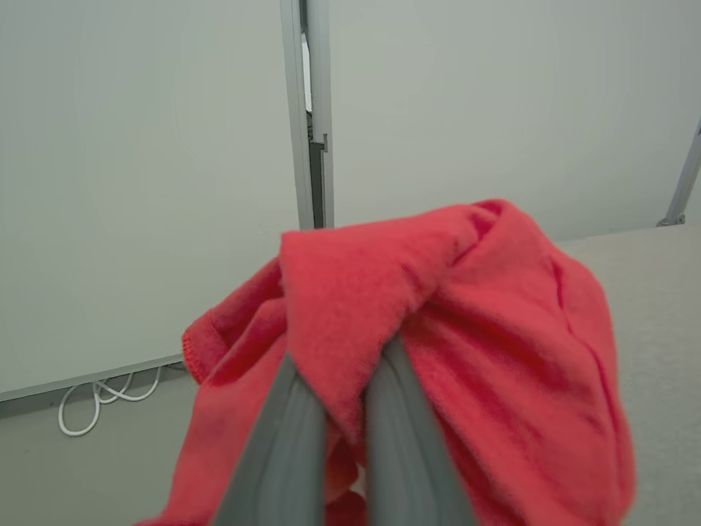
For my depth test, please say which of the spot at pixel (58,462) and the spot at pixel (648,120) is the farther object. The spot at pixel (648,120)
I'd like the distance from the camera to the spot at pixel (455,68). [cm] About 67.8 cm
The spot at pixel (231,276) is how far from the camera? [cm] About 72.3 cm
